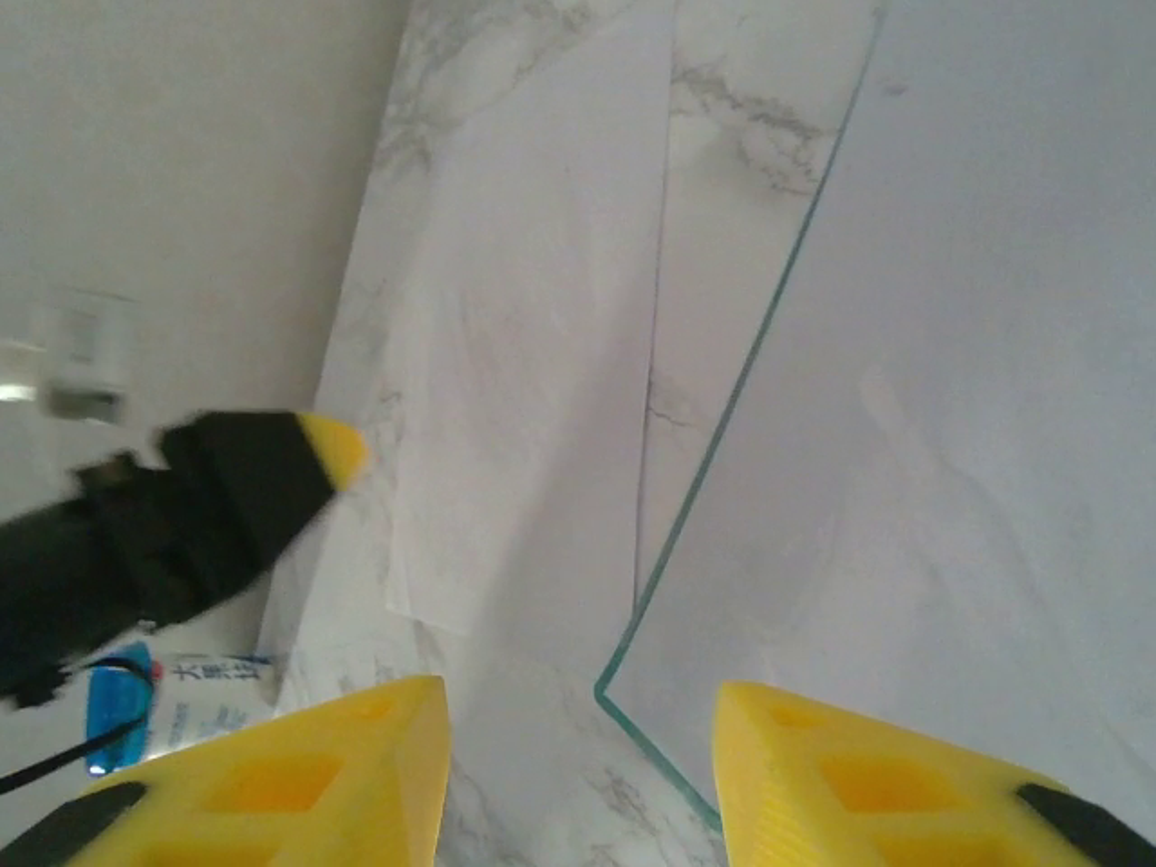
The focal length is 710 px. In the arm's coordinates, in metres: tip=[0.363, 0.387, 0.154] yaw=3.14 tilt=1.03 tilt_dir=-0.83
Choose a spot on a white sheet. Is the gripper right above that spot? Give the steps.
White sheet: pixel (528, 326)
Going straight down, the gripper lands at: (986, 670)
Offset right in the picture ~ -0.190 m
Offset up in the picture ~ 0.156 m
Picture right, in the arm's axes = (cos(yaw), sin(yaw)) = (cos(3.14), sin(3.14)) = (-1.000, 0.002)
Picture up, in the arm's axes = (-sin(yaw), cos(yaw)) = (-0.002, -1.000)
Move = offset right * picture right + offset up * picture up = -0.190 * (-1.000, 0.002) + 0.156 * (-0.002, -1.000) = (0.190, -0.156) m
Goal = tip + move = (0.363, 0.387) + (0.190, -0.156) = (0.553, 0.231) m
Distance to move = sqrt(0.190**2 + (-0.156)**2) = 0.246 m
Lined up (within 0.02 m)? 0.246 >= 0.02, so no
